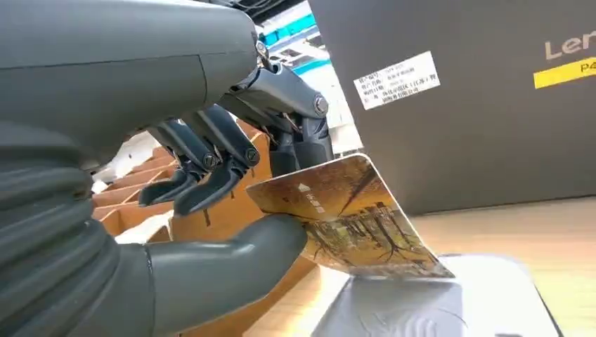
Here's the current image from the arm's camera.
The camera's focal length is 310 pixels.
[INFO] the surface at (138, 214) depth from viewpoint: 217mm
